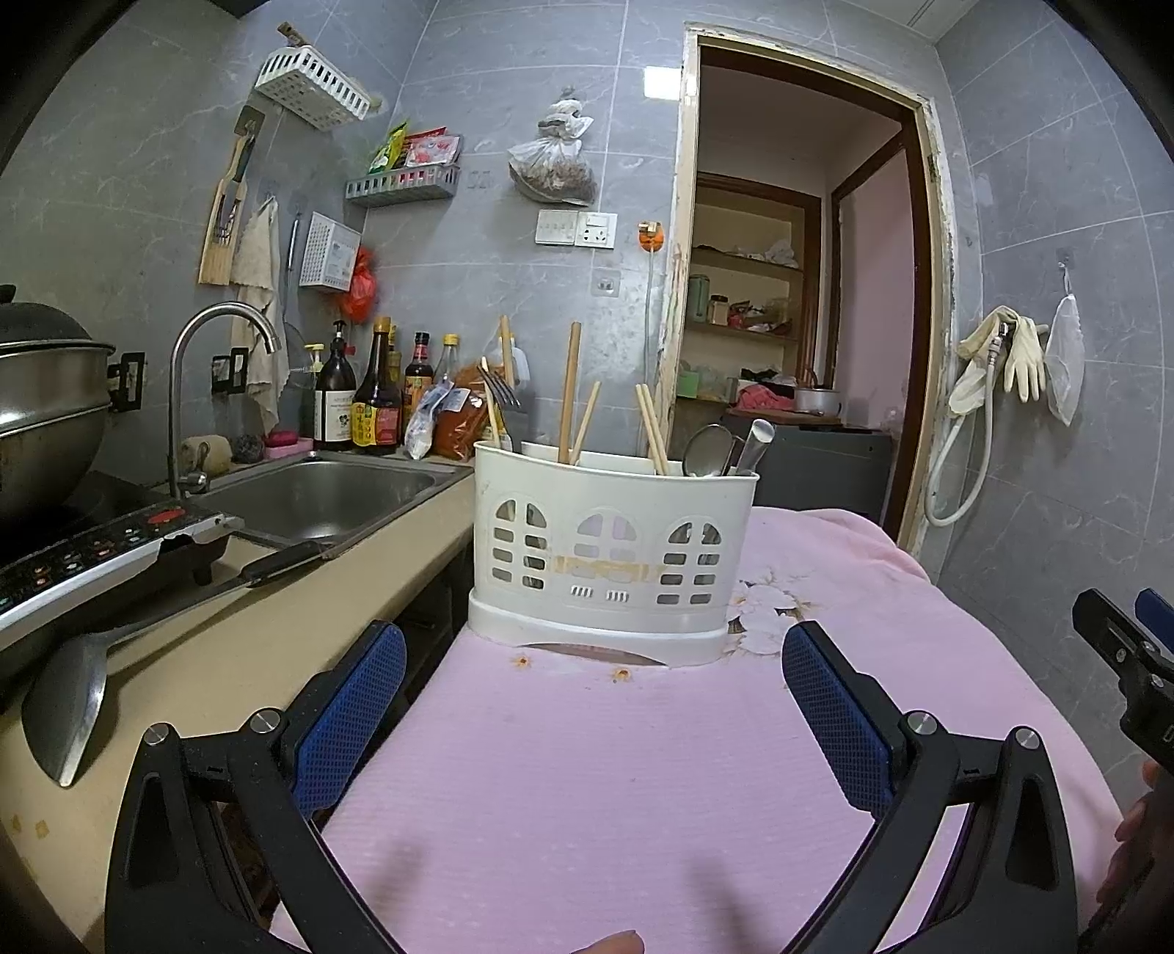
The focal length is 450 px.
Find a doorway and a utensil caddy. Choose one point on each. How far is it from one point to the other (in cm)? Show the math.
Doorway: pixel (780, 207), depth ≈ 185.1 cm
Utensil caddy: pixel (605, 555), depth ≈ 26.8 cm
Difference in the image plane ≈ 183.2 cm
Depth difference = 185.1 - 26.8 = 158.3 cm
Total distance = √(difference in the image plane² + depth difference²) = √(183.2² + 158.3²) = 242.1 cm
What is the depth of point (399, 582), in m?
0.340
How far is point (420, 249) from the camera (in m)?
0.885
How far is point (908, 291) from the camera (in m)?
1.159
